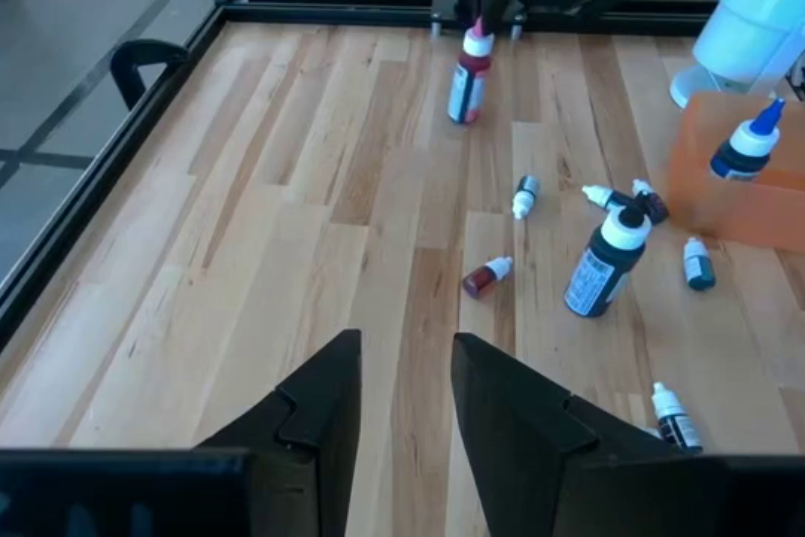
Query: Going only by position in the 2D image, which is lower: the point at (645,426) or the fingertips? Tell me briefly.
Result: In the 2D image, the point at (645,426) appears lower than the fingertips.
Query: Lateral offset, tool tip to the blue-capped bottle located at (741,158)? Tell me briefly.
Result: 27.1 centimeters right.
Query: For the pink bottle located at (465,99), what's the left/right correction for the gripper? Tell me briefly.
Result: 8.4 centimeters right.
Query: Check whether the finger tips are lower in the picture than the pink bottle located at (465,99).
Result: Yes.
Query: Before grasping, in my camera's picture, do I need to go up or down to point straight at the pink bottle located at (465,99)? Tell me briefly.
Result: Camera frame says up.
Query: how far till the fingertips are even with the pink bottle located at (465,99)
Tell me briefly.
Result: Roughly 42.7 centimeters.
